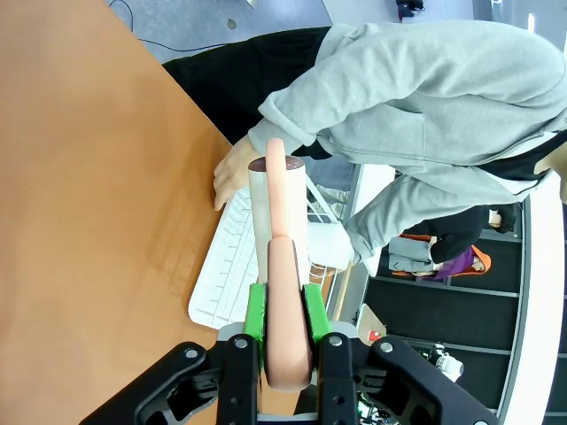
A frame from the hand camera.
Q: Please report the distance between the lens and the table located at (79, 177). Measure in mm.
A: 339 mm
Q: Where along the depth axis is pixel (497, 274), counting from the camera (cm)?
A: 414.5 cm
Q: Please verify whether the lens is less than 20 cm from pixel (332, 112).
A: No
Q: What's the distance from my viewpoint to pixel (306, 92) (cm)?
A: 42.8 cm
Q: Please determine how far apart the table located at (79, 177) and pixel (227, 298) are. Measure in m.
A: 0.356 m
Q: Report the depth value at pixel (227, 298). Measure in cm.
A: 59.2 cm
